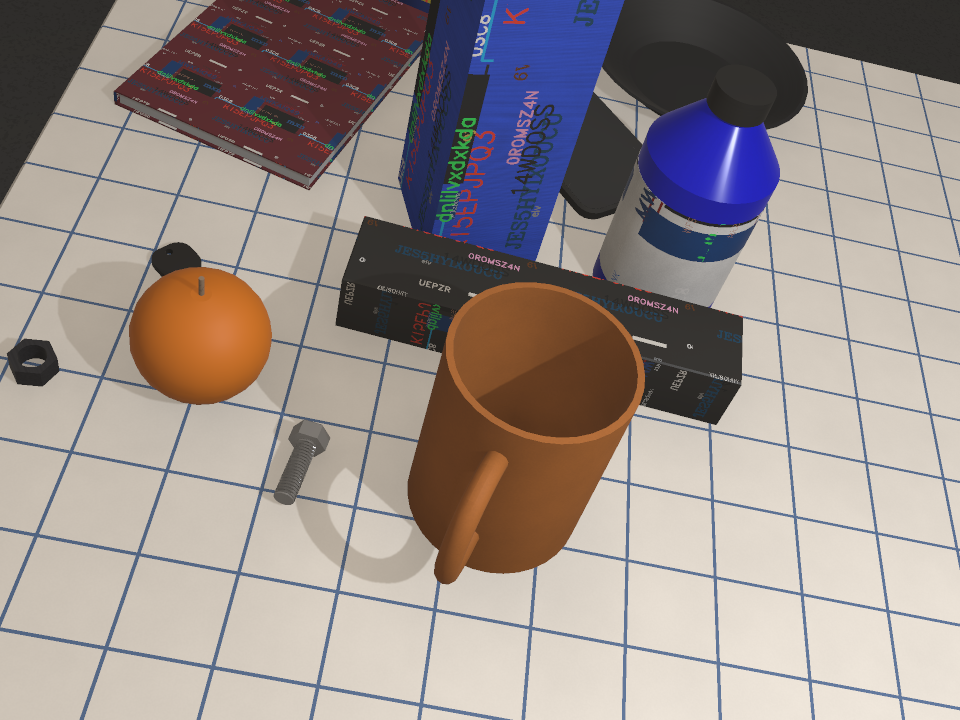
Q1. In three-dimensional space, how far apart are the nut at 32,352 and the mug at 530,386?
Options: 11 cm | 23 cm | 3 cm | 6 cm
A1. 23 cm

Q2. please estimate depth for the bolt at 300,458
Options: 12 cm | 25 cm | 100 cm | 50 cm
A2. 50 cm

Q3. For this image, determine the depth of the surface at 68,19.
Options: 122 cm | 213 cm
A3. 213 cm

